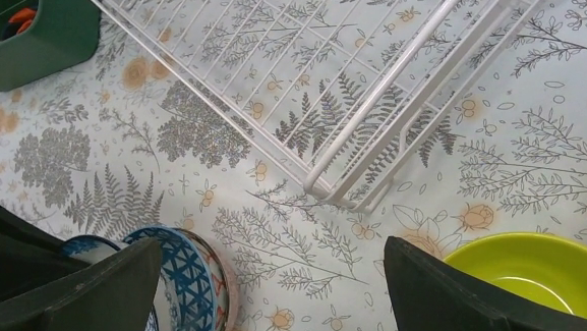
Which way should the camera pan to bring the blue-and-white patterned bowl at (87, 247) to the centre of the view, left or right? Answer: left
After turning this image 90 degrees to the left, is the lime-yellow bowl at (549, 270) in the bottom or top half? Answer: top
